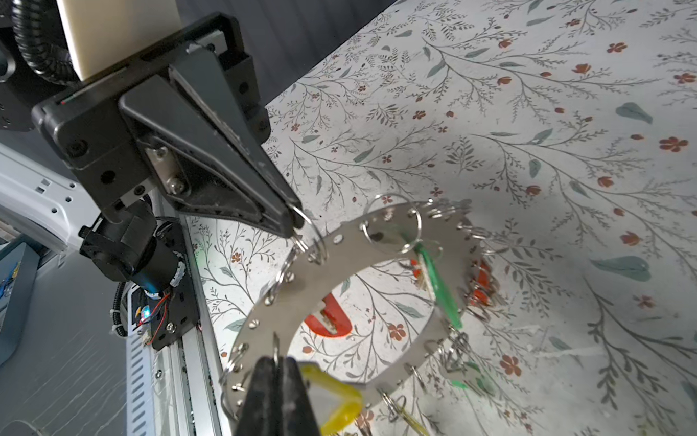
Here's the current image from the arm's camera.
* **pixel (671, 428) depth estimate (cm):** 27.0
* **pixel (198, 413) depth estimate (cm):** 36.4
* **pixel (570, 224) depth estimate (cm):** 35.3
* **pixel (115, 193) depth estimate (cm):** 14.3
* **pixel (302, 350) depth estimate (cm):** 36.6
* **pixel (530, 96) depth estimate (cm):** 44.5
